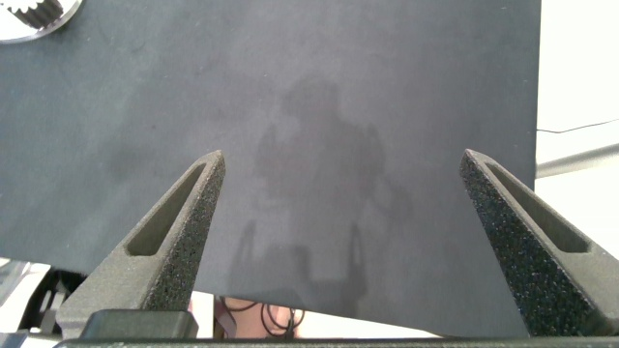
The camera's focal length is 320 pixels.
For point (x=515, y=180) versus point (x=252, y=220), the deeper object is point (x=252, y=220).
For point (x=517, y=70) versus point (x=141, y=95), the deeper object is point (x=517, y=70).
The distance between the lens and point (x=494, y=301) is 12.6in.
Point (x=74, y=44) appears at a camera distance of 12.2in.
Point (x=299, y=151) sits 12.6in from the camera.
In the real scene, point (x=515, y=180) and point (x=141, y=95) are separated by 12.8in, point to point.
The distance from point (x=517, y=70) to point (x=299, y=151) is 10.9in.
